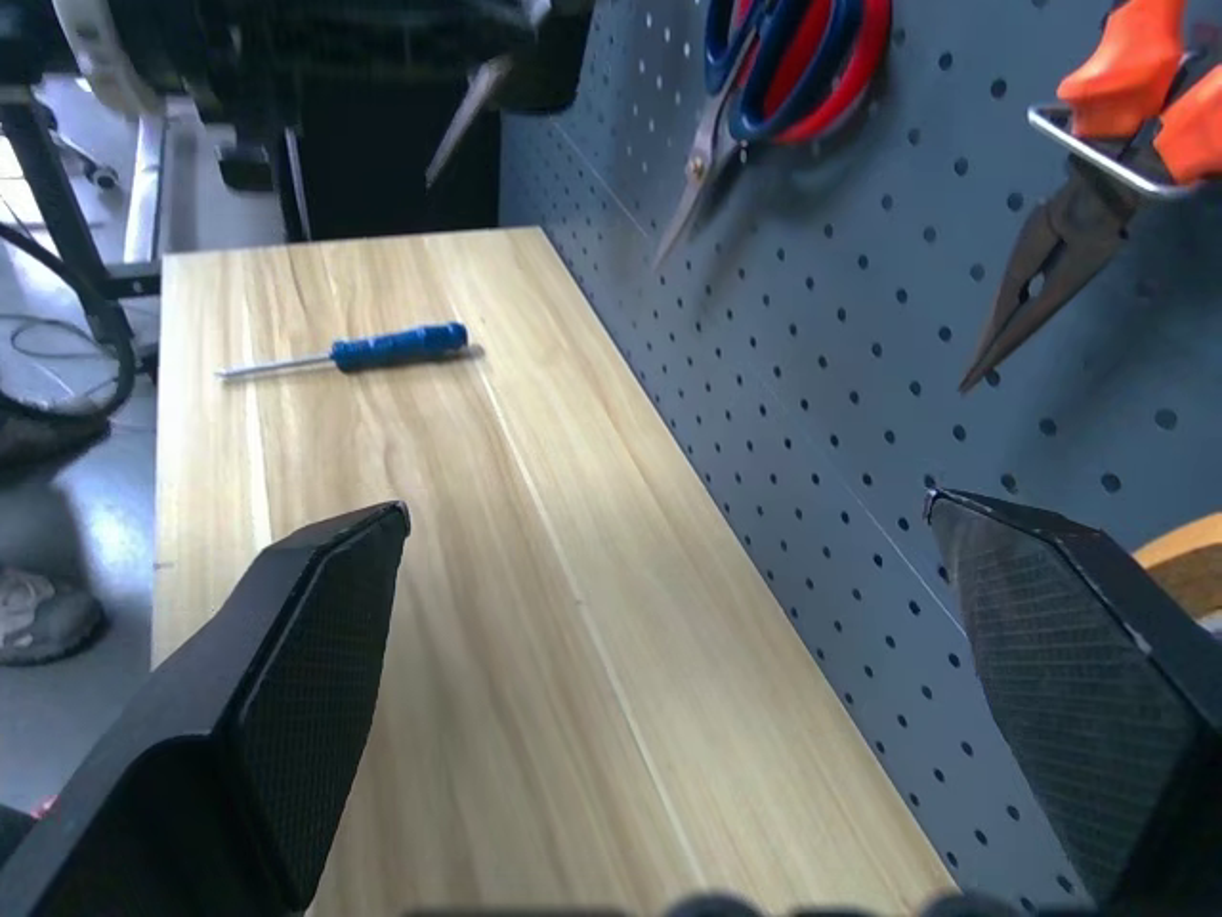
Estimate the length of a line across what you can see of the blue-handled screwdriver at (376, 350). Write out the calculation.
Physical size ≈ 15.2 cm
Opposite edges: (221, 377), (466, 336)
Size in pixels = √((466 − 221)² + (377 − 336)²) = 248 px
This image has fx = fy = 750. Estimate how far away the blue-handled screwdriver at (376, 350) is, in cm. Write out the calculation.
Distance from the camera = focal length × physical size / size in pixels = 750 × 15.2 / 248 = 46.0 cm
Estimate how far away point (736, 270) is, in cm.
37.1
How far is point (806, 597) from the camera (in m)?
0.364
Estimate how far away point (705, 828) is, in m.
0.293
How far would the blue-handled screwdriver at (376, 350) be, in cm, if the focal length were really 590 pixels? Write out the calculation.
Distance from the camera = focal length × physical size / size in pixels = 590 × 15.2 / 248 = 36.2 cm
